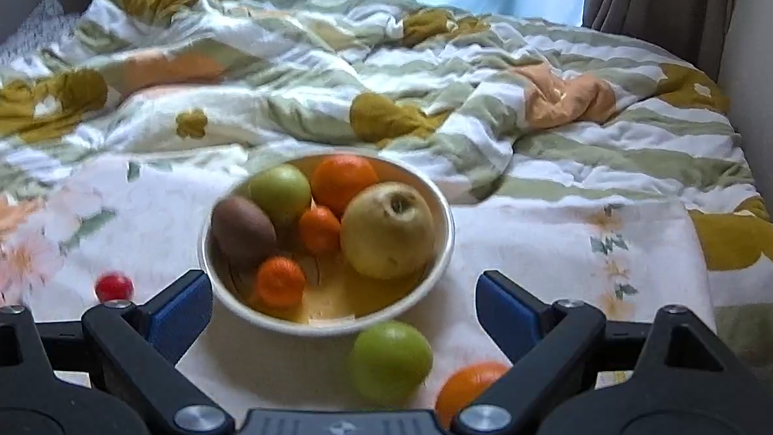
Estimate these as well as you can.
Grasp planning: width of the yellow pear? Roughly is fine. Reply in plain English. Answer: The yellow pear: about 7 cm.
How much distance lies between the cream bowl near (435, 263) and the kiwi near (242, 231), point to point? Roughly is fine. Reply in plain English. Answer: Roughly 14 cm in a straight line.
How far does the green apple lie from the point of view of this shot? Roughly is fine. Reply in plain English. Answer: That's 27 cm.
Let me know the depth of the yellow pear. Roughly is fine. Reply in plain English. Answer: The depth is 33 cm.
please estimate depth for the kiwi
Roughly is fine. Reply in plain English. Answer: 35 cm.
